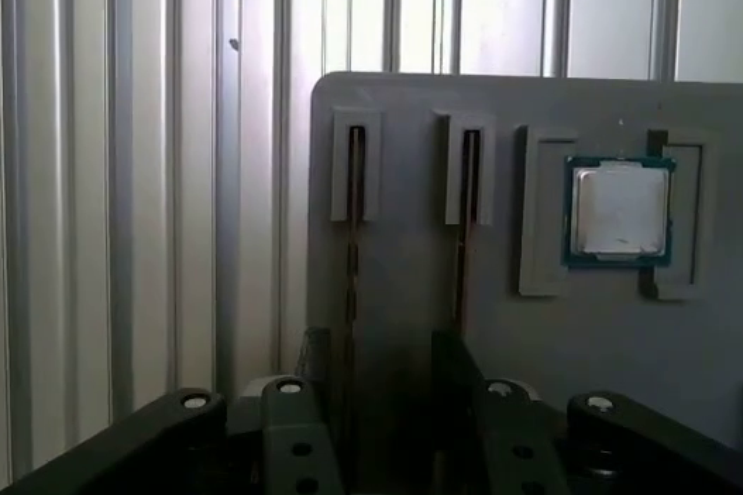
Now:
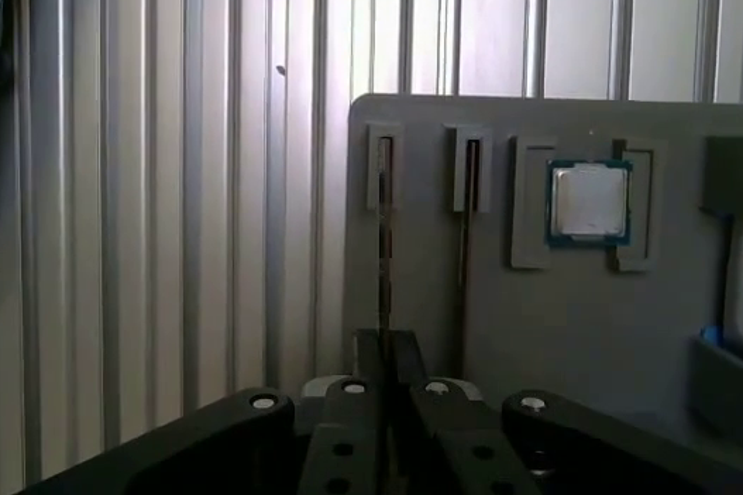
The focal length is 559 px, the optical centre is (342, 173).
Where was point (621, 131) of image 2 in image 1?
[660, 121]
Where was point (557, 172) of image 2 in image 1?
[579, 173]
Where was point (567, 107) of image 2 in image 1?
[593, 90]
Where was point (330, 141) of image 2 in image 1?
[296, 128]
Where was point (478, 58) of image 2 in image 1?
[484, 27]
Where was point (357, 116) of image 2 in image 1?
[321, 100]
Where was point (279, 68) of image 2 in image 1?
[232, 41]
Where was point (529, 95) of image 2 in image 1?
[548, 74]
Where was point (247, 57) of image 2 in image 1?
[190, 25]
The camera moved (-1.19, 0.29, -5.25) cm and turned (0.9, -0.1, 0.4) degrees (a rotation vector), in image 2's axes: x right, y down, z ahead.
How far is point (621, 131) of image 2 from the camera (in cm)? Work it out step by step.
Match in image 1: (660, 121)
Lens distortion: small
Without the rotation = (660, 121) rotated by (-0.9, 0.1, -0.4) degrees = (661, 128)
Parallax in x = 661 − 621 = 40 px
Pixels from centre = 661 − 342 = 319 px
Depth = (focal length × move right − pixels from centre × move ahead) ÷ parallax = (559 × (-1.19) − 319 × (-5.25)) ÷ 40 = (-665.21 − (-1674.75)) ÷ 40 = 1009.54 ÷ 40 = 25.2 cm
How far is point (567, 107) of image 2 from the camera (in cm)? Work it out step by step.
Match in image 1: (593, 90)
Lens distortion: small
Without the rotation = (593, 90) rotated by (-0.9, 0.1, -0.4) degrees = (593, 97)
Parallax in x = 593 − 567 = 26 px
Pixels from centre = 593 − 342 = 251 px
Depth = (focal length × move right − pixels from centre × move ahead) ÷ parallax = (559 × (-1.19) − 251 × (-5.25)) ÷ 26 = (-665.21 − (-1317.75)) ÷ 26 = 652.54 ÷ 26 = 25.1 cm
